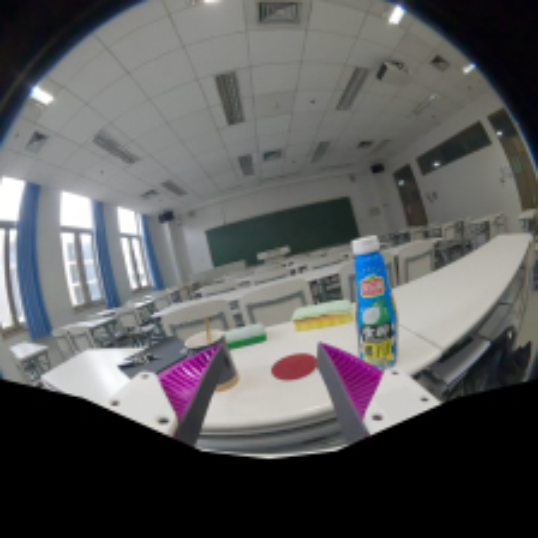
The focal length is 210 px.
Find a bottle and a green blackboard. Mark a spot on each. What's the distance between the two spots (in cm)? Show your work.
Bottle: pixel (371, 301), depth ≈ 25.4 cm
Green blackboard: pixel (277, 234), depth ≈ 596.1 cm
Offset in the image plane ≈ 102.2 cm
Depth offset = 596.1 - 25.4 = 570.7 cm
Distance = √(offset in the image plane² + depth offset²) = √(102.2² + 570.7²) = 579.8 cm
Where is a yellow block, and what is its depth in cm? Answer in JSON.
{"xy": [320, 318], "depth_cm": 50.5}
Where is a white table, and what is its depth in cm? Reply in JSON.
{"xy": [265, 404], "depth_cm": 26.3}
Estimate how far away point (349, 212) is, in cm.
588.2
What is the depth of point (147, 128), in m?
1.863
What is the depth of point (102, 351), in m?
0.608
